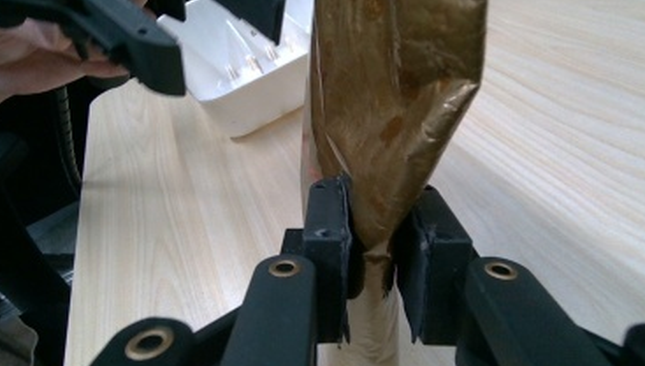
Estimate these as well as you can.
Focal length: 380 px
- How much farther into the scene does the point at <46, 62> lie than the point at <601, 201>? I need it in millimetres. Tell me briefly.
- It's 41mm farther away.
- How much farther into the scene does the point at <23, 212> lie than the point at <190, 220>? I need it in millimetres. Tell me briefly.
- It's 946mm farther away.
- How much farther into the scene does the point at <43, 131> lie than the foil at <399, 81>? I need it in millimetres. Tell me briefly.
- It's 1019mm farther away.
